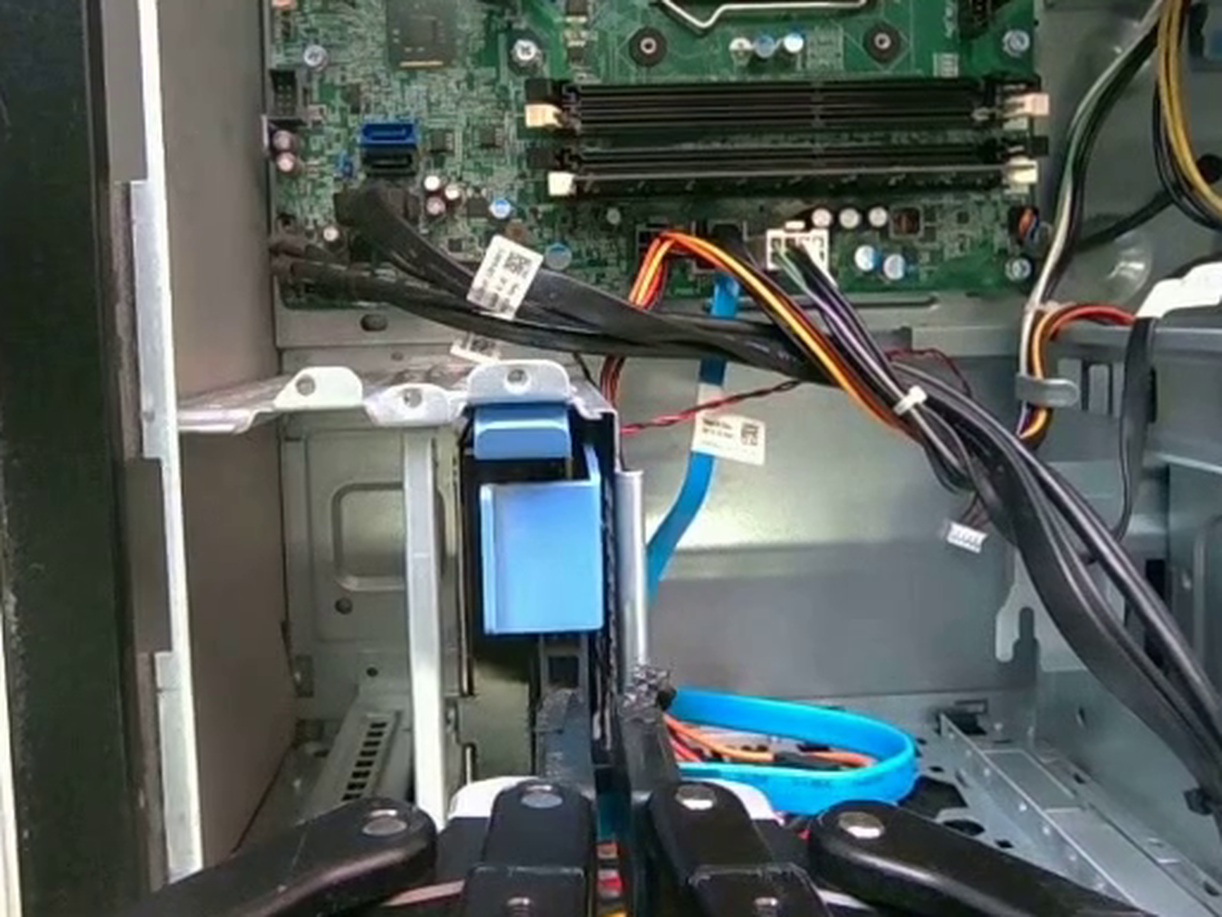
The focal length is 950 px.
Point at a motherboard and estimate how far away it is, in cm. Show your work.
Position in the image: (587, 17)
Edges: (267, 36), (1035, 36)
Size in pixels = 1035 − 267 = 768 px
Physical size ≈ 24.3 cm
Distance = focal length × physical size / size in pixels = 950 × 24.3 / 768 = 30.1 cm
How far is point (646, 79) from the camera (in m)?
0.297
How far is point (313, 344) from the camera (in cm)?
30.7
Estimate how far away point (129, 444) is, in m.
0.149
